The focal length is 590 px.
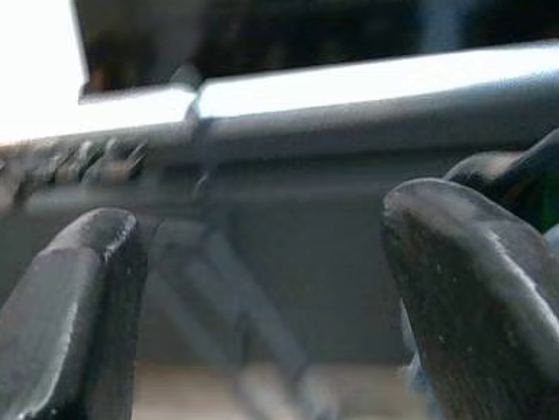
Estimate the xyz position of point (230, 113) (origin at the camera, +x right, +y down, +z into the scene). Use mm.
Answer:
(-28, -53, 323)

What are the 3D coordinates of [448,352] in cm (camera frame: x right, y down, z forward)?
(2.3, 1.9, 8.2)

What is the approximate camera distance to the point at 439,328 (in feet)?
0.274

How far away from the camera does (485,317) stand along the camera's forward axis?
0.232 ft

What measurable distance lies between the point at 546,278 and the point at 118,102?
28.8cm

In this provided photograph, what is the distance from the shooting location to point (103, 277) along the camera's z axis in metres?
0.069

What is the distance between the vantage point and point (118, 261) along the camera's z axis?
7.4 centimetres

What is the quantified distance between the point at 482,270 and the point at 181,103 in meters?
0.262

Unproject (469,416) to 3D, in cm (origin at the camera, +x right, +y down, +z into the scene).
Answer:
(2.4, 2.6, 7.6)

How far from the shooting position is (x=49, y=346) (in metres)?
0.058

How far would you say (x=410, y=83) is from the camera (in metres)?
0.303

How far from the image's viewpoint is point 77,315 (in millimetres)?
62

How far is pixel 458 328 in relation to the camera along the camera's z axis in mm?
77

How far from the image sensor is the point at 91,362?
0.195ft
